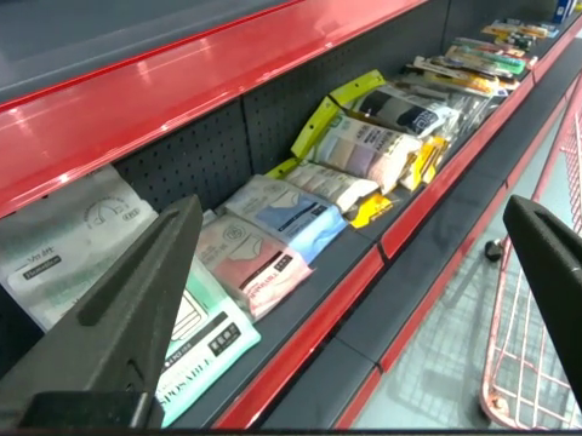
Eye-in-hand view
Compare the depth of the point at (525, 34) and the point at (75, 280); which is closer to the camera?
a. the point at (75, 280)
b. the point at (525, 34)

a

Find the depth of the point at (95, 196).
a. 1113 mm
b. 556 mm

b

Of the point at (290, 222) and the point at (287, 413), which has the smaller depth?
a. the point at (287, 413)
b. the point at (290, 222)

b

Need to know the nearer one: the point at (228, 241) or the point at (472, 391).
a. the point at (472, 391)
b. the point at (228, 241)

b

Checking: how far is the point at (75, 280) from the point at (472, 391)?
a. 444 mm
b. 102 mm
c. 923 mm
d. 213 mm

c

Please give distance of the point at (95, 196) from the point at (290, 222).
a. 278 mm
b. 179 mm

a

